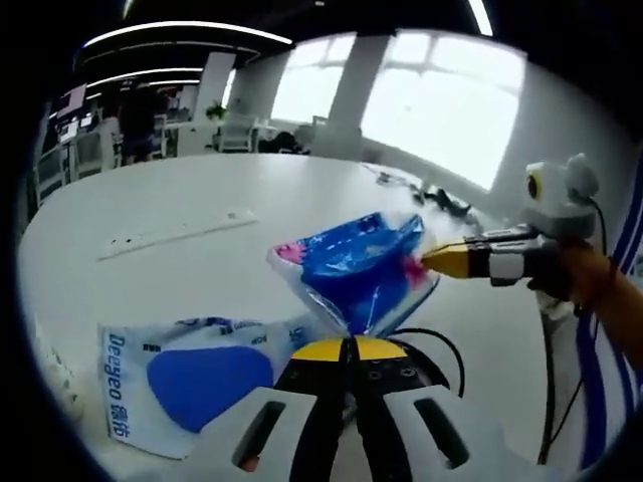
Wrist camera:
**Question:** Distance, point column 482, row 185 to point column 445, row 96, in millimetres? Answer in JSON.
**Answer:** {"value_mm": 1030}

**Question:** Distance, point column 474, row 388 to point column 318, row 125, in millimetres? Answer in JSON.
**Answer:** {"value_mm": 1368}

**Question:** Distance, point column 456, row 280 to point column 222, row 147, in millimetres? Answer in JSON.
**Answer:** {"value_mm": 3068}

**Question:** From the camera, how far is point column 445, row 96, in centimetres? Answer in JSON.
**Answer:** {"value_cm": 165.7}

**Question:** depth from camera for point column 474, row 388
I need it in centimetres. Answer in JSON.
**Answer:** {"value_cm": 17.2}

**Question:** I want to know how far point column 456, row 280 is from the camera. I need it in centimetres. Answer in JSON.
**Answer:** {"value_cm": 37.1}

